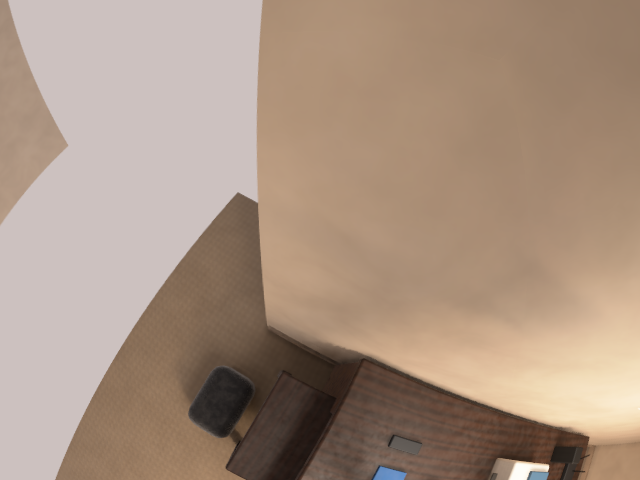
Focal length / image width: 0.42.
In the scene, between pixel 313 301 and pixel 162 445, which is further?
pixel 162 445

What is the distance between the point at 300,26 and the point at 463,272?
441mm

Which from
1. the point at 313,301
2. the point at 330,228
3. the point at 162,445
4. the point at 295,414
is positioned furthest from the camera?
the point at 162,445

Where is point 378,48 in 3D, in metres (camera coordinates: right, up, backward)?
(0.059, 0.192, -0.214)

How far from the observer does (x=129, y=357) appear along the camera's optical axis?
1542 millimetres

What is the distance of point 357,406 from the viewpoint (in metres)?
1.051

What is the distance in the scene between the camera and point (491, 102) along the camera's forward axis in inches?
7.84

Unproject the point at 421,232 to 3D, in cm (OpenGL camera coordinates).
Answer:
(15.9, 1.2, -39.6)

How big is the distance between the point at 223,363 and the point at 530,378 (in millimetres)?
1833

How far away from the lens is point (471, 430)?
1.029 meters

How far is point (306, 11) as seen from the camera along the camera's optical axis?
207 mm

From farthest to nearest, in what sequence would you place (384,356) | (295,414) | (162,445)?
(162,445) → (295,414) → (384,356)

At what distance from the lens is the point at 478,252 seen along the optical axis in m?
0.363

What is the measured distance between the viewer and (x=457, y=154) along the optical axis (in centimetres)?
26.6

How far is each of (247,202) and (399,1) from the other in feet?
7.667

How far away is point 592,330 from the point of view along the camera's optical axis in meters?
0.322

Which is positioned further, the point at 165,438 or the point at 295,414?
the point at 165,438

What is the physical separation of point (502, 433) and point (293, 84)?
190.5 centimetres

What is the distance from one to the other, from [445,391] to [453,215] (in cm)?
132.7

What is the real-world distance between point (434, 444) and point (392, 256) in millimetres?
1215

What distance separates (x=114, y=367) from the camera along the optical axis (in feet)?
4.814

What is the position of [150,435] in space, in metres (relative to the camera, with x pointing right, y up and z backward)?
(-1.249, -1.440, -1.296)
